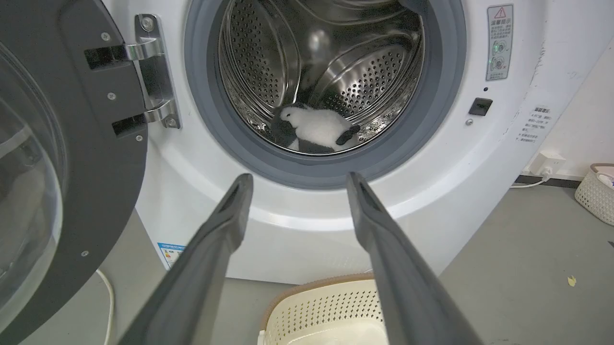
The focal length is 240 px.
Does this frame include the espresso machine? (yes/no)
No.

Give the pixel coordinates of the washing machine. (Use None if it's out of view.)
[201, 191]

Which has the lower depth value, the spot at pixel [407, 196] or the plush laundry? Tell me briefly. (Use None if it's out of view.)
The spot at pixel [407, 196] is closer to the camera.

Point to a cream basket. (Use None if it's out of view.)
[331, 307]

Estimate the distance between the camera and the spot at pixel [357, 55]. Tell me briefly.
Roughly 626 mm.

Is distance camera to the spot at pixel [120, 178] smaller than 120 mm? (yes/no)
No.

